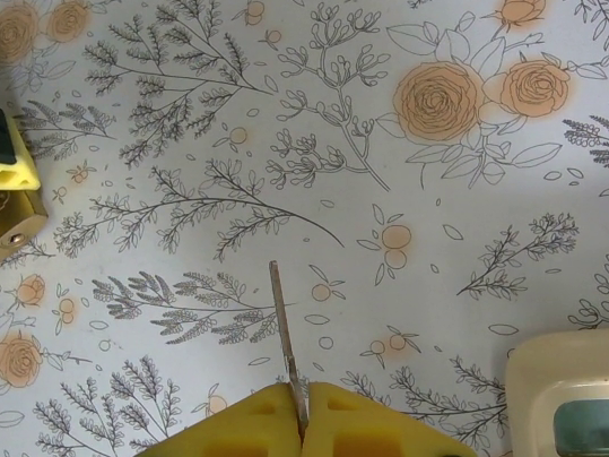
### Camera distance of the cream calculator located at <585, 421>? (Unit: centimeters) Tell me briefly.
Close to 15.3 centimetres.

### Report the depth value at the point at <261, 325>. (Unit: centimeters) Tell me briefly.
20.8 centimetres, roughly.

### What's the camera's distance to the point at <306, 171>? (Unit: centimeters) Answer in a sentence.
The point at <306, 171> sits about 21.4 centimetres away.

